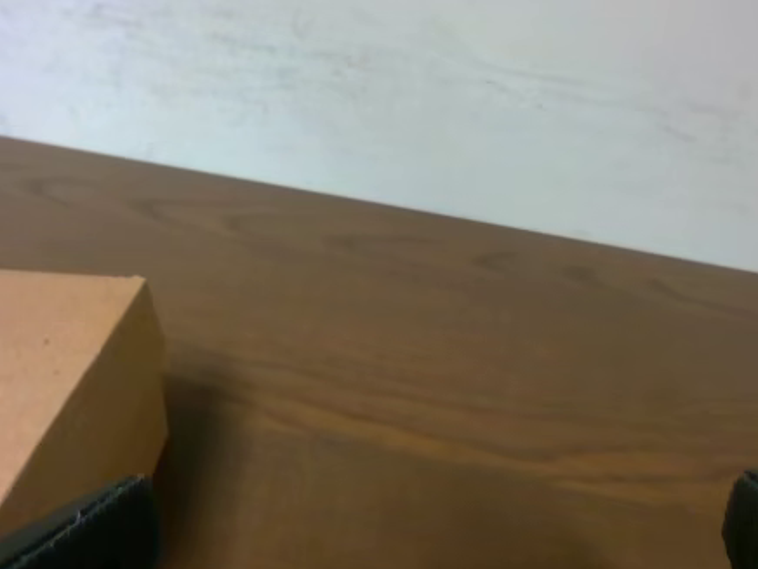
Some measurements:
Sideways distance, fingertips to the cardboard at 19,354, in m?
The lateral move that lines the hand up with the cardboard at 19,354 is 0.145 m left.
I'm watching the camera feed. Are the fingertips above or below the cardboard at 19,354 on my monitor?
The fingertips appear below the cardboard at 19,354 in the shot.
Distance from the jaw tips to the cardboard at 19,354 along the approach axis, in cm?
Measured along the approach axis, the fingertips are short of the cardboard at 19,354 by 10.1 cm.
